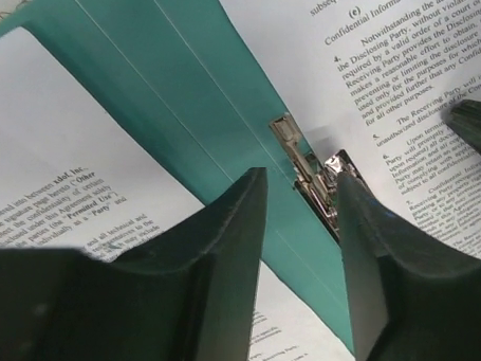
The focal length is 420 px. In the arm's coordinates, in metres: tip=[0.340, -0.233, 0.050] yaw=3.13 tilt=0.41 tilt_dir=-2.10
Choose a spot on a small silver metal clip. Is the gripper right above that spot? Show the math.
Small silver metal clip: pixel (317, 177)
Where the gripper would land: (286, 139)
Gap right in the image ~ 0.013 m
Gap up in the image ~ -0.019 m
Image right, in the arm's axes = (cos(yaw), sin(yaw)) = (cos(3.13), sin(3.13)) = (-1.000, 0.012)
Image up, in the arm's axes = (-sin(yaw), cos(yaw)) = (-0.012, -1.000)
Move = gap right * image right + gap up * image up = 0.013 * (-1.000, 0.012) + (-0.019) * (-0.012, -1.000) = (-0.013, 0.019) m
Target = tip + move = (0.340, -0.233) + (-0.013, 0.019) = (0.327, -0.214) m
Length of the move = sqrt((-0.013)**2 + 0.019**2) = 0.023 m
Lined up (within 0.02 m)? 0.023 >= 0.02, so no
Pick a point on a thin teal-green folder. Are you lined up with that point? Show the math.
Thin teal-green folder: pixel (136, 23)
Where the gripper would land: (286, 139)
Gap right in the image ~ -0.051 m
Gap up in the image ~ 0.051 m
Image right, in the arm's axes = (cos(yaw), sin(yaw)) = (cos(3.13), sin(3.13)) = (-1.000, 0.012)
Image up, in the arm's axes = (-sin(yaw), cos(yaw)) = (-0.012, -1.000)
Move = gap right * image right + gap up * image up = -0.051 * (-1.000, 0.012) + 0.051 * (-0.012, -1.000) = (0.050, -0.052) m
Target = tip + move = (0.340, -0.233) + (0.050, -0.052) = (0.390, -0.285) m
Length of the move = sqrt(0.050**2 + (-0.052)**2) = 0.072 m
Lined up (within 0.02 m)? 0.072 >= 0.02, so no
